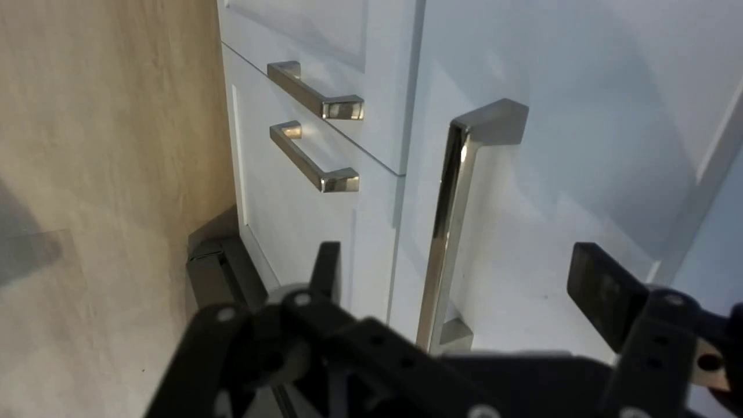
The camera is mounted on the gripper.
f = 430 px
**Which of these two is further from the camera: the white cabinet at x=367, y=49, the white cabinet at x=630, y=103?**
the white cabinet at x=367, y=49

